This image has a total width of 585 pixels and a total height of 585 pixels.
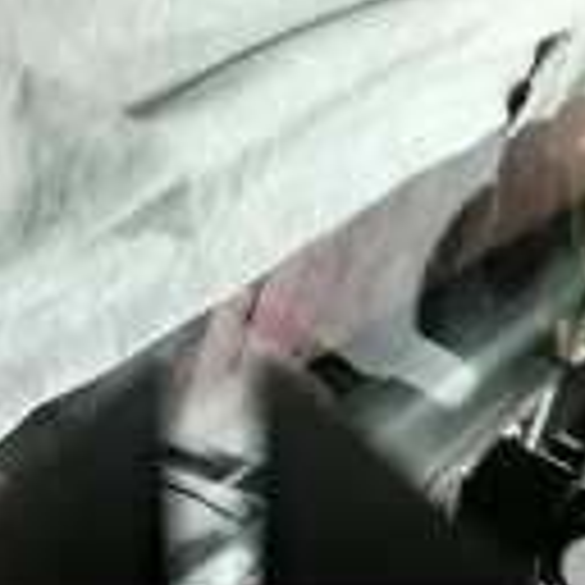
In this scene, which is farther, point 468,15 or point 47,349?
point 468,15

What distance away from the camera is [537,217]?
0.84m

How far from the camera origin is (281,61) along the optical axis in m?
0.41

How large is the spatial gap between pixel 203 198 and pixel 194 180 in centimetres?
1.4

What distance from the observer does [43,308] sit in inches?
13.75

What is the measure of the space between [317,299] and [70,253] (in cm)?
21.7

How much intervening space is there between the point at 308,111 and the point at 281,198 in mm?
38

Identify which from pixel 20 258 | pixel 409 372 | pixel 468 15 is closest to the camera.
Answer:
pixel 20 258

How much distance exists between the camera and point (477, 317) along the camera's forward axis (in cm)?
81.3

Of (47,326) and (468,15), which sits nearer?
(47,326)

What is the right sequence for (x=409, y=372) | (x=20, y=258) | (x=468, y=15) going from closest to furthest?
(x=20, y=258) < (x=468, y=15) < (x=409, y=372)

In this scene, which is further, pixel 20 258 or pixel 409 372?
pixel 409 372

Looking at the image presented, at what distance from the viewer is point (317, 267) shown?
529mm

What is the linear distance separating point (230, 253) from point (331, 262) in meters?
0.11

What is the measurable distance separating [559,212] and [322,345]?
15.18 inches

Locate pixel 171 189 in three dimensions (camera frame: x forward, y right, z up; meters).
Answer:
(0.380, -0.042, 0.036)

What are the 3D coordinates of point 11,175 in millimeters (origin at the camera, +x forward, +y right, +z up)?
(309, -81, 33)

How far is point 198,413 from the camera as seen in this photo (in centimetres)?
48.7

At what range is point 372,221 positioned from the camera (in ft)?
1.84

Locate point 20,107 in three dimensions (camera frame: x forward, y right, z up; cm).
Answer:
(30.0, -7.6, 5.2)

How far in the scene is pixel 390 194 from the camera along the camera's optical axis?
1.848 feet

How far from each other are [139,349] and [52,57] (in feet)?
0.46

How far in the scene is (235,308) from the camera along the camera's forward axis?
1.542 feet
